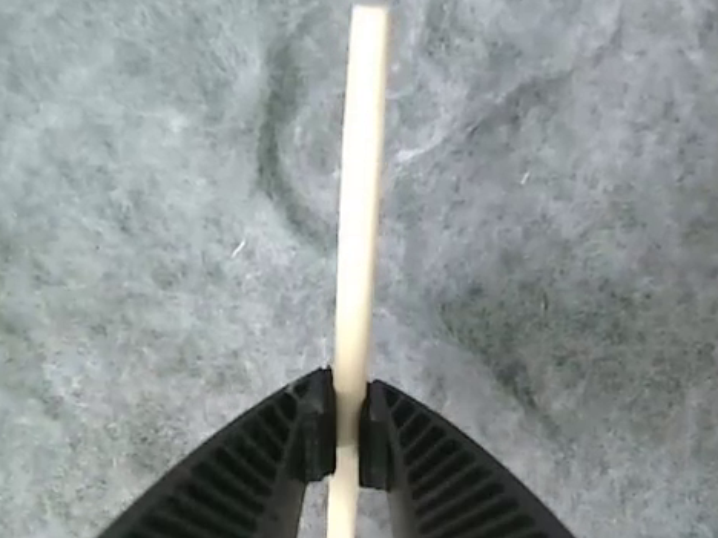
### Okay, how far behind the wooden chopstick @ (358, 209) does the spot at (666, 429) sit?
40 millimeters.

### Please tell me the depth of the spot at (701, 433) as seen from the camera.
155 millimeters.

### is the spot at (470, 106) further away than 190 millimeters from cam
No.

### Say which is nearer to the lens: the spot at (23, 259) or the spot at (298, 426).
The spot at (298, 426).

